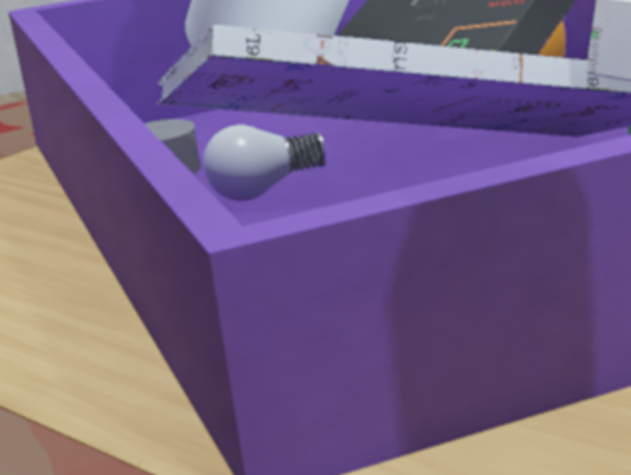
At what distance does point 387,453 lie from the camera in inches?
13.87

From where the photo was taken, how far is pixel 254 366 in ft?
1.078

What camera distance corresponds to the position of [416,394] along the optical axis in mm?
349

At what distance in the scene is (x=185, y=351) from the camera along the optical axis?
38.3 cm

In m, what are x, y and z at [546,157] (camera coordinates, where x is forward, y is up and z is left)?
(0.352, 0.023, -0.065)

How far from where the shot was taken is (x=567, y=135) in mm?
589

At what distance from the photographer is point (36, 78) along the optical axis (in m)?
0.612

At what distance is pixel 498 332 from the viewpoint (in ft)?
1.156

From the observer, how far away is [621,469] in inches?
13.21

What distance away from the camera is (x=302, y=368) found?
1.095 feet

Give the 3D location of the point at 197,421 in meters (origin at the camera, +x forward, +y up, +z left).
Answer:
(0.387, -0.057, 0.037)
